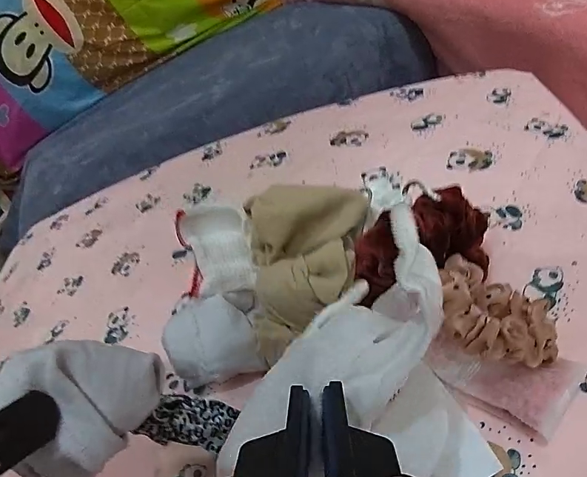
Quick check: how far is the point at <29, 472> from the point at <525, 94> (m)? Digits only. 0.447
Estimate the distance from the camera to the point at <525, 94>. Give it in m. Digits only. 0.369
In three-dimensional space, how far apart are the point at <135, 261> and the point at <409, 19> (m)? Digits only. 0.579
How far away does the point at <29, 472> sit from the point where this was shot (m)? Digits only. 0.134
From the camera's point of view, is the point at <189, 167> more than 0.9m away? no
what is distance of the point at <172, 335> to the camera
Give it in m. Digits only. 0.249
